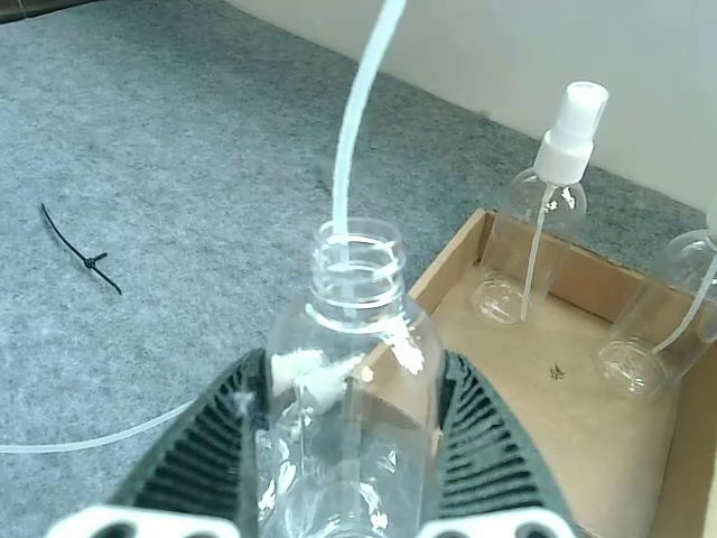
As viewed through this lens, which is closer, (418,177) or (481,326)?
(481,326)

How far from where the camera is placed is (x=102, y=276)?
0.985 ft

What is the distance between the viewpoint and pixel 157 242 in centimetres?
32.6

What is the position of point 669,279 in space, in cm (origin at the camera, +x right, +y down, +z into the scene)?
(14.0, 0.5, 23.9)

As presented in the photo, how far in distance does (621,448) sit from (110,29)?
1.984 feet

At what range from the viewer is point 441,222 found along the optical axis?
1.201 feet

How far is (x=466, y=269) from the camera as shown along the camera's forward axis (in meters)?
0.328

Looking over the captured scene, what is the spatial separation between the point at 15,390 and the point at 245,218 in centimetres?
16.6

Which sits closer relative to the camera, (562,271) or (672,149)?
(562,271)

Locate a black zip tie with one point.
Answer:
(78, 256)

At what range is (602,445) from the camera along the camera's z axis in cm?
25.4

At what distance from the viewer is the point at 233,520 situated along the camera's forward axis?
3.18 inches

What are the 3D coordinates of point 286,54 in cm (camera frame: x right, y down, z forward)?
(-9.0, -22.8, 53.7)

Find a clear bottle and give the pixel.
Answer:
(347,415)

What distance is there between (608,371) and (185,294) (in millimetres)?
248

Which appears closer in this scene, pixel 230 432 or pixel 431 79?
pixel 230 432

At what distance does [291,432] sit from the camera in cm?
11.3

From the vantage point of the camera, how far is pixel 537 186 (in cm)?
24.3

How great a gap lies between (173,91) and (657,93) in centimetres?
40.7

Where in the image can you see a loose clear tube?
[90, 443]
